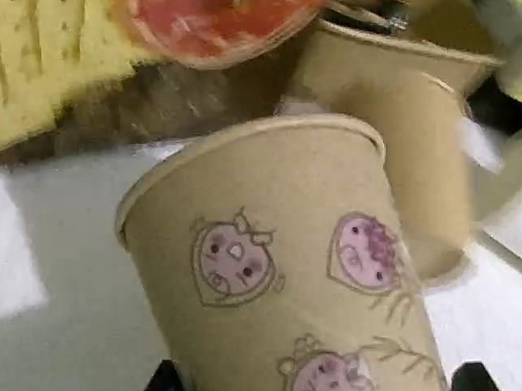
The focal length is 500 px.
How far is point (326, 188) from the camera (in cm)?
9.1
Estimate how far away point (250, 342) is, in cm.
8.7
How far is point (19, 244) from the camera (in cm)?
16.9
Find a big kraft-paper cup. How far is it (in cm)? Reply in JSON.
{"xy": [264, 235], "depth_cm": 8.7}
